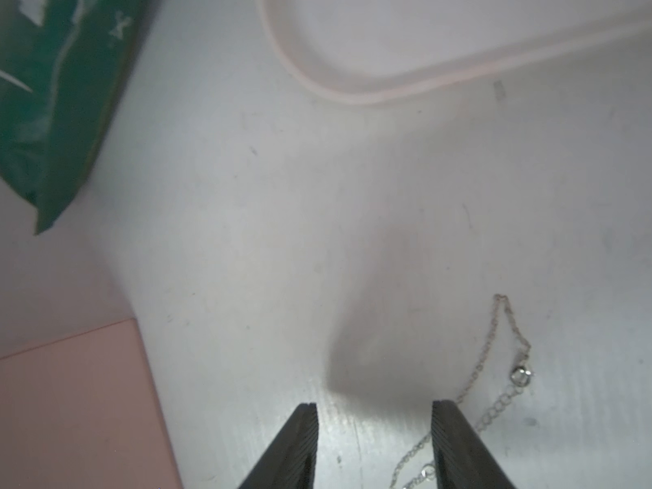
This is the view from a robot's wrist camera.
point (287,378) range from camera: 10.9 cm
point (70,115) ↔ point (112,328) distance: 7.5 cm
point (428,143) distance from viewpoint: 8.9 cm
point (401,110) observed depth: 9.1 cm
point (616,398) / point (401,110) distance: 11.4 cm
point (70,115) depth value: 10.6 cm
